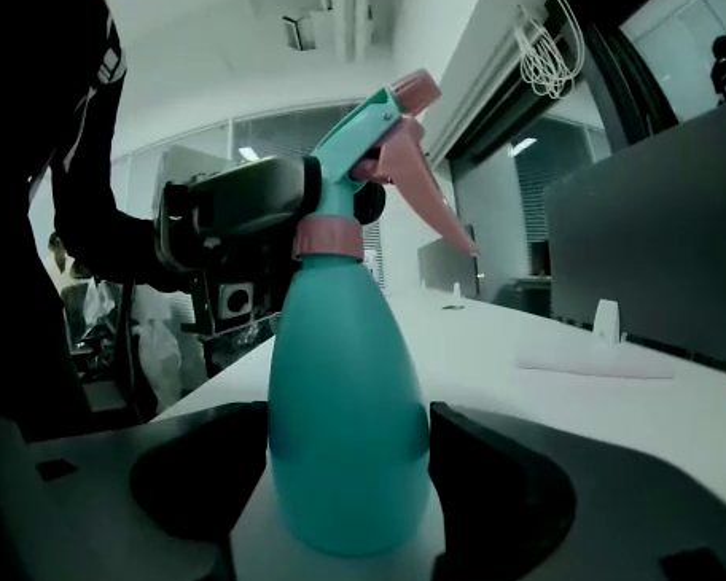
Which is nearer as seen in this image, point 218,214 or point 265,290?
point 218,214

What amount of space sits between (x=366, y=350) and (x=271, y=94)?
7.897ft

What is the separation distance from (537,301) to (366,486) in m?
1.76

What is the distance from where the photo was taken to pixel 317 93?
1629 mm

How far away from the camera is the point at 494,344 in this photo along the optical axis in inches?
13.31

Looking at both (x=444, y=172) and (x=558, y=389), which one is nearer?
(x=558, y=389)

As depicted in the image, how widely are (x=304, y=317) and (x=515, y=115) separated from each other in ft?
5.43

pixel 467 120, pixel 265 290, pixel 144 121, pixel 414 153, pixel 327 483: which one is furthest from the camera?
pixel 144 121

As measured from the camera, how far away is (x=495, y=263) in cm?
159.2

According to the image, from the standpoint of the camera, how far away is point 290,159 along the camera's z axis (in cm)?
8.0

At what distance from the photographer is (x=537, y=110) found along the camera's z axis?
36.24 inches

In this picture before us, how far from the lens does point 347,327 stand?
0.08 m

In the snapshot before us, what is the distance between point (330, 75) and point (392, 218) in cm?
137.0

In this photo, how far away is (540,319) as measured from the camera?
1.407ft

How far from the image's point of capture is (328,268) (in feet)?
0.28

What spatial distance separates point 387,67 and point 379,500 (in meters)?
2.49

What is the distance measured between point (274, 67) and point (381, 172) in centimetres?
255.8

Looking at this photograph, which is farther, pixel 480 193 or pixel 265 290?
pixel 480 193

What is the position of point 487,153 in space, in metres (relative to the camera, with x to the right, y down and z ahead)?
(0.874, -0.934, 1.446)

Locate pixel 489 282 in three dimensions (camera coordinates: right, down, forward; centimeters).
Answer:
(91.5, -5.5, 165.4)

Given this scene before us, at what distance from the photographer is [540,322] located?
0.41 meters

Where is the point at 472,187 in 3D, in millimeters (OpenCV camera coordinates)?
(808, -752, 1625)

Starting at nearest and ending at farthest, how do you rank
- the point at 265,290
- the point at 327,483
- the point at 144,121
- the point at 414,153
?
the point at 327,483
the point at 414,153
the point at 265,290
the point at 144,121
